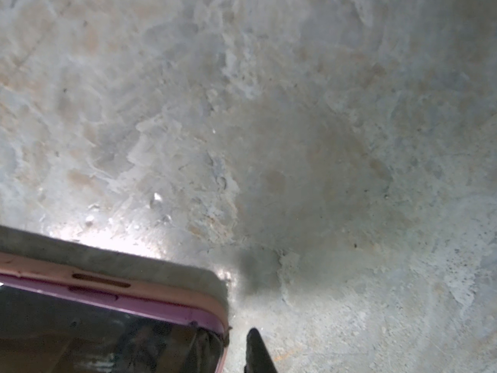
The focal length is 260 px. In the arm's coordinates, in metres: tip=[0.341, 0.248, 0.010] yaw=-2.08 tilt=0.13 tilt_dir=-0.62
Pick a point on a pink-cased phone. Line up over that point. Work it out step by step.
Pink-cased phone: pixel (180, 306)
Where the gripper would land: (222, 318)
Offset right in the image ≈ -0.016 m
Offset up in the image ≈ 0.010 m
Image right, in the arm's axes = (cos(yaw), sin(yaw)) = (cos(-2.08), sin(-2.08)) = (-0.487, -0.873)
Image up, in the arm's axes = (-sin(yaw), cos(yaw)) = (0.873, -0.487)
Move = offset right · image right + offset up · image up = -0.016 · (-0.487, -0.873) + 0.010 · (0.873, -0.487) = (0.017, 0.009) m
Target = tip + move = (0.341, 0.248) + (0.017, 0.009) = (0.358, 0.257) m
Distance to move = √(0.017² + 0.009²) = 0.019 m
Lined up to begin with (within 0.02 m)? 0.019 < 0.02, so yes
